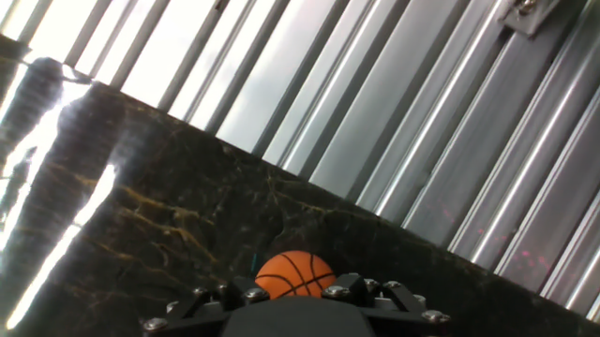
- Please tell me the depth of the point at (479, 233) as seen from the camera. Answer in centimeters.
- 32.2 cm
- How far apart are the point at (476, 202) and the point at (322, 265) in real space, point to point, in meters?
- 0.130 m
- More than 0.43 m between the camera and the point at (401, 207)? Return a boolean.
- false
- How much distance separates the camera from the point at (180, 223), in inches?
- 12.7 in
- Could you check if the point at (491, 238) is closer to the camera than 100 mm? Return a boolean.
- false
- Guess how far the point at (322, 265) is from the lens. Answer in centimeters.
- 28.7 cm
